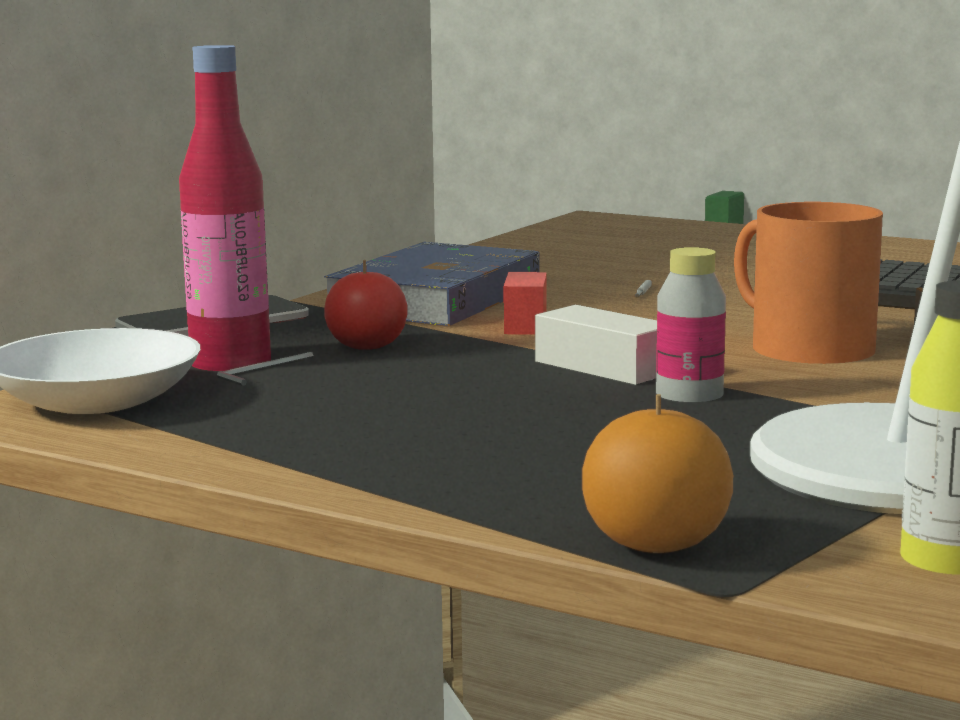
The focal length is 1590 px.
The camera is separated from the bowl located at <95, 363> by one hundred fourteen centimetres.
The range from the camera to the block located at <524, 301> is one hundred twenty-six centimetres.
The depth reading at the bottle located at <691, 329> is one hundred six centimetres.
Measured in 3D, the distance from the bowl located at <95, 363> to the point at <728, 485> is fifty-three centimetres.
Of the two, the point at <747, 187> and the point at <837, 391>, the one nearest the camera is the point at <837, 391>.
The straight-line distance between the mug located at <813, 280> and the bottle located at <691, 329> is fourteen centimetres.
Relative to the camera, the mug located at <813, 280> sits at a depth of one hundred fifteen centimetres.
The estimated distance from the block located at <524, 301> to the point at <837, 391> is twenty-seven centimetres.
